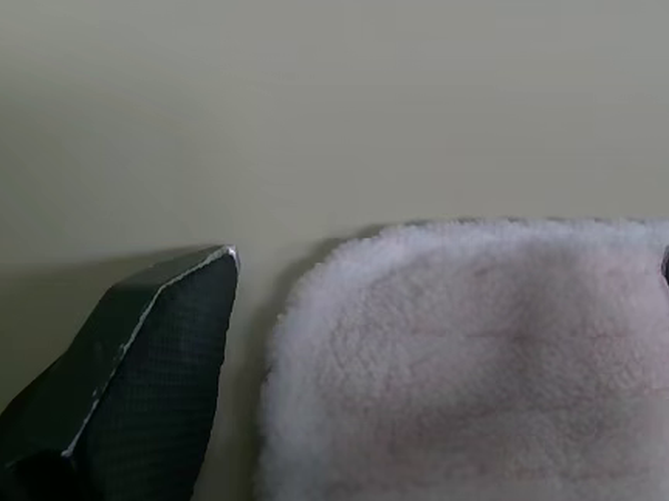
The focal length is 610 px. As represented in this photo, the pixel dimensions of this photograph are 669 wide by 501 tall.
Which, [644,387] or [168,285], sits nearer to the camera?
[168,285]

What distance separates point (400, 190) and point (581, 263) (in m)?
0.038

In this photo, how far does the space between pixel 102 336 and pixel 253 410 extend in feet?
0.125

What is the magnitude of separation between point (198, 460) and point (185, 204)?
0.144 feet

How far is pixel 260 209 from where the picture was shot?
4.20 inches

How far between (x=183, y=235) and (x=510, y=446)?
0.211 ft

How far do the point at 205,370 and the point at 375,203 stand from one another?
0.043 meters

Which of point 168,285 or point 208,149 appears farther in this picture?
point 208,149

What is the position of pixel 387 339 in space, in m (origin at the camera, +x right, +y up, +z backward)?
(0.009, -0.015, -0.102)

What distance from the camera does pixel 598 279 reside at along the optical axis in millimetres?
113

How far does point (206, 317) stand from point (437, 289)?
0.137 ft

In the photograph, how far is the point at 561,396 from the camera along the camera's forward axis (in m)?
0.103

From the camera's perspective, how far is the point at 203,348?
8.4 centimetres

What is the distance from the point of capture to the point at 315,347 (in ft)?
0.328

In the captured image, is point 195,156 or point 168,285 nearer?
point 168,285

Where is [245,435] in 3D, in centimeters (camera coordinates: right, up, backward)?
(-1.3, -2.8, -9.7)

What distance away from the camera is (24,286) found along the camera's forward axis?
100 mm

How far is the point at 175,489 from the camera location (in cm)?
7.5

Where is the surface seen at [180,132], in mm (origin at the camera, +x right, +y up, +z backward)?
(-28, 22, -113)

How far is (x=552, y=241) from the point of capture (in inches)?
4.52

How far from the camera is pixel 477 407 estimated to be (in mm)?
101
